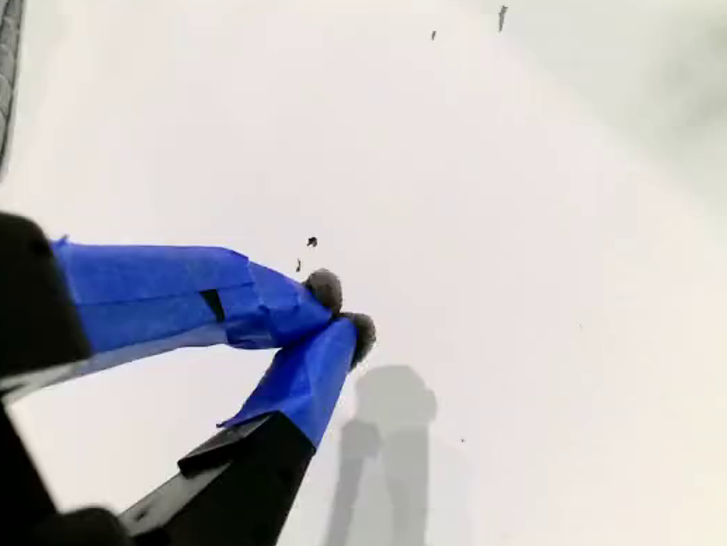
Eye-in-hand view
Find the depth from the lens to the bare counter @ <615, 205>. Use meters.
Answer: Approximately 0.149 meters
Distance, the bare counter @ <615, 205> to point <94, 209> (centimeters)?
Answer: Approximately 19.2 centimeters
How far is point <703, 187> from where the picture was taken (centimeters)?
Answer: Approximately 14.0 centimeters
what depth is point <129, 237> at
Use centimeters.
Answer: Approximately 23.4 centimeters
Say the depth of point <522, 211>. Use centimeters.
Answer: Approximately 16.1 centimeters
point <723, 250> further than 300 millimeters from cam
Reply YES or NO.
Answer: NO
